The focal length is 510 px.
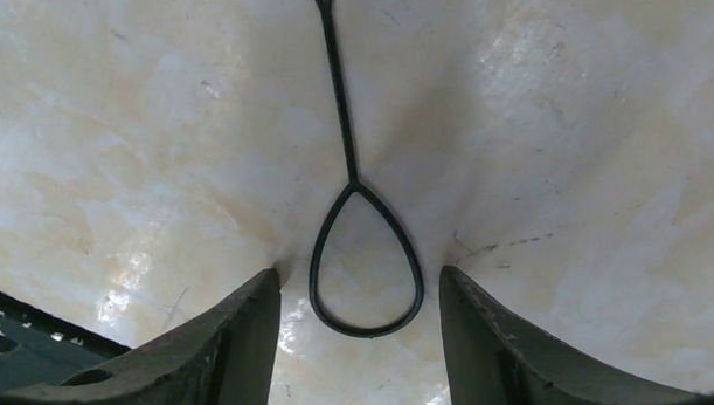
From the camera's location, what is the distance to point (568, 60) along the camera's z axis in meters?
0.117

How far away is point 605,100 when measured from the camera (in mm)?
122

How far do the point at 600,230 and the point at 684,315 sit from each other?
0.046 meters

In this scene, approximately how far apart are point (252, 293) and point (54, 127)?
6.7cm

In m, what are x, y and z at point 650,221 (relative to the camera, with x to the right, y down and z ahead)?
(0.082, 0.005, 0.138)

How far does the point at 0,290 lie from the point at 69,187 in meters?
0.048

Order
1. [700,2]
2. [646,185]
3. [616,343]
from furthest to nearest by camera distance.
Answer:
[616,343] > [646,185] > [700,2]

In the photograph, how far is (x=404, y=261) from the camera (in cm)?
14.7

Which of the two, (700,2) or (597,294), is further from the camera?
(597,294)

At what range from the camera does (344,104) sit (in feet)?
0.405

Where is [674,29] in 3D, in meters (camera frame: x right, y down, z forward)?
(0.073, -0.040, 0.113)

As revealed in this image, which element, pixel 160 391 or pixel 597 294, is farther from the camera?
pixel 597 294

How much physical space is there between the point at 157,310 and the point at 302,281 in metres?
0.047

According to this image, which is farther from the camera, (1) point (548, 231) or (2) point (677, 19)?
(1) point (548, 231)

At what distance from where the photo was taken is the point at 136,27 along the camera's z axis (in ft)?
0.383

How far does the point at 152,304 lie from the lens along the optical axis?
0.516 ft

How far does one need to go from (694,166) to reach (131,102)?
14.5 cm

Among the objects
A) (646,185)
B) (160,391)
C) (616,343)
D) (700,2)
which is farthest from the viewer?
(616,343)

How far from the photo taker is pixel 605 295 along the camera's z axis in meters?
0.151

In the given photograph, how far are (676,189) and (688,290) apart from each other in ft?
0.124

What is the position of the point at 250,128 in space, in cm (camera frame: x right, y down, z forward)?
(-2.7, -1.9, 12.8)

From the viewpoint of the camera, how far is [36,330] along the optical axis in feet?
0.530

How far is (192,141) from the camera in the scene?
0.130 m
